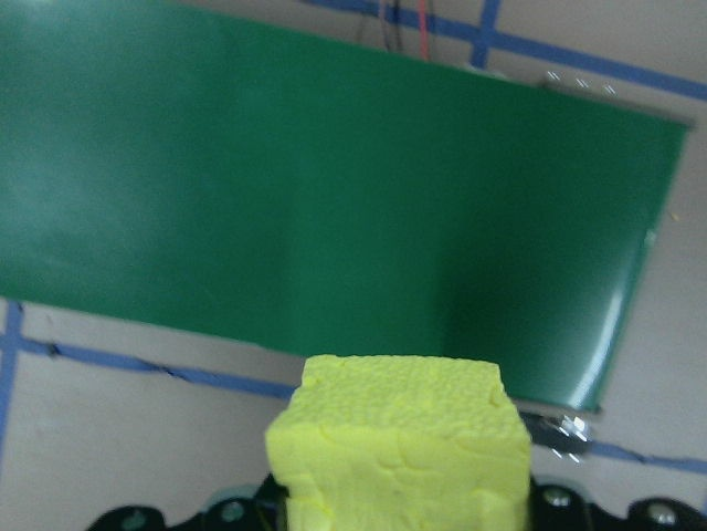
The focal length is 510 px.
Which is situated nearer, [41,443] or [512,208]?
[512,208]

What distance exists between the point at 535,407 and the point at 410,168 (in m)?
0.152

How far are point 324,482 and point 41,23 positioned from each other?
0.240 m

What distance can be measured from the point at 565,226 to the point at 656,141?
6.1cm

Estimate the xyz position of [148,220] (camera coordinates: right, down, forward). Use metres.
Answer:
(-0.101, -0.021, 0.247)

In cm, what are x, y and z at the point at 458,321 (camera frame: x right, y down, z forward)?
(5.2, 2.9, 26.1)

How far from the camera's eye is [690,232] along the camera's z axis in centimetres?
32.5

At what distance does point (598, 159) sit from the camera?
9.99 inches

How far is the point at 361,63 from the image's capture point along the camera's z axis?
241 mm

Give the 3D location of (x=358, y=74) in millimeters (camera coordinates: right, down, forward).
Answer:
(0, -90, 242)

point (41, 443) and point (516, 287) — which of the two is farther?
point (41, 443)

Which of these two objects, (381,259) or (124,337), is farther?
(124,337)

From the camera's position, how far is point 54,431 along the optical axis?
315mm

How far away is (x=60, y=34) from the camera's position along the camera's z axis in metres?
0.234

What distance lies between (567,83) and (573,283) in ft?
0.416

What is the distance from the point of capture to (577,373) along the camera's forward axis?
0.271 meters

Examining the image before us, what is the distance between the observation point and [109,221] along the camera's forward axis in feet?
0.810

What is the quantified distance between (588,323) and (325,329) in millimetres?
138

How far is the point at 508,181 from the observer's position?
25.3 cm

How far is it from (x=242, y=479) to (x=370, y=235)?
7.38 inches

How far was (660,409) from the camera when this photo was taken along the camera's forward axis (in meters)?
0.339
